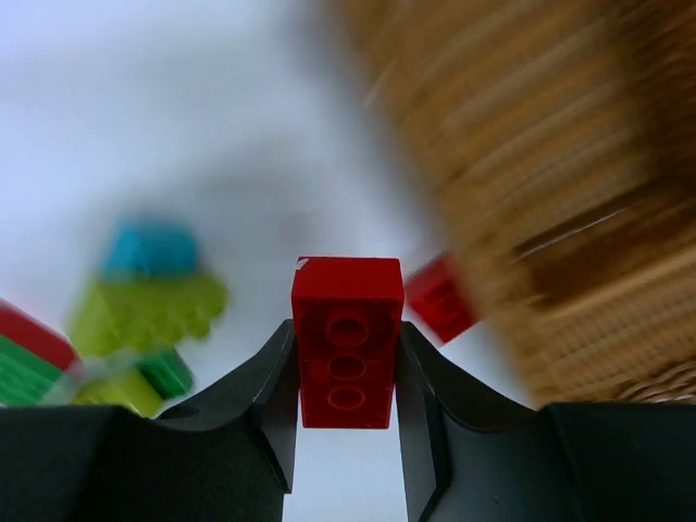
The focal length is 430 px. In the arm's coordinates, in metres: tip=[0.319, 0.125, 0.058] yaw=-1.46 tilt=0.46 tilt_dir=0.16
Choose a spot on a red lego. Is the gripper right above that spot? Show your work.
Red lego: at (346, 298)
Going straight down, the gripper lands at: (347, 328)
Offset right in the picture: about 0.000 m
Offset up in the picture: about 0.022 m
Picture right, in the arm's axes = (cos(yaw), sin(yaw)) = (cos(-1.46), sin(-1.46)) = (0.111, -0.994)
Picture up, in the arm's axes = (-sin(yaw), cos(yaw)) = (0.994, 0.111)
Move = offset right * picture right + offset up * picture up = 0.000 * (0.111, -0.994) + 0.022 * (0.994, 0.111) = (0.022, 0.002) m
New position = tip + move = (0.319, 0.125) + (0.022, 0.002) = (0.341, 0.127) m
Distance to move = sqrt(0.022^2 + 0.002^2) = 0.022 m
Lined up (within 0.02 m)? 0.022 >= 0.02, so no
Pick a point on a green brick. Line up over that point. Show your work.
Green brick: at (168, 374)
Going straight down, the gripper lands at: (347, 328)
Offset right in the picture: about -0.102 m
Offset up in the picture: about -0.068 m
Picture right, in the arm's axes = (cos(yaw), sin(yaw)) = (cos(-1.46), sin(-1.46)) = (0.111, -0.994)
Picture up, in the arm's axes = (-sin(yaw), cos(yaw)) = (0.994, 0.111)
Move = offset right * picture right + offset up * picture up = -0.102 * (0.111, -0.994) + (-0.068) * (0.994, 0.111) = (-0.079, 0.094) m
New position = tip + move = (0.319, 0.125) + (-0.079, 0.094) = (0.240, 0.219) m
Distance to move = sqrt((-0.079)^2 + 0.094^2) = 0.123 m
Lined up to begin with (within 0.02 m)? 0.123 >= 0.02, so no
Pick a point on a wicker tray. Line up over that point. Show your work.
Wicker tray: at (539, 113)
Going straight down, the gripper lands at: (347, 328)
Offset right in the picture: about 0.082 m
Offset up in the picture: about 0.067 m
Picture right, in the arm's axes = (cos(yaw), sin(yaw)) = (cos(-1.46), sin(-1.46)) = (0.111, -0.994)
Picture up, in the arm's axes = (-sin(yaw), cos(yaw)) = (0.994, 0.111)
Move = offset right * picture right + offset up * picture up = 0.082 * (0.111, -0.994) + 0.067 * (0.994, 0.111) = (0.076, -0.074) m
New position = tip + move = (0.319, 0.125) + (0.076, -0.074) = (0.395, 0.051) m
Distance to move = sqrt(0.076^2 + (-0.074)^2) = 0.106 m
Lined up to begin with (within 0.02 m)? 0.106 >= 0.02, so no
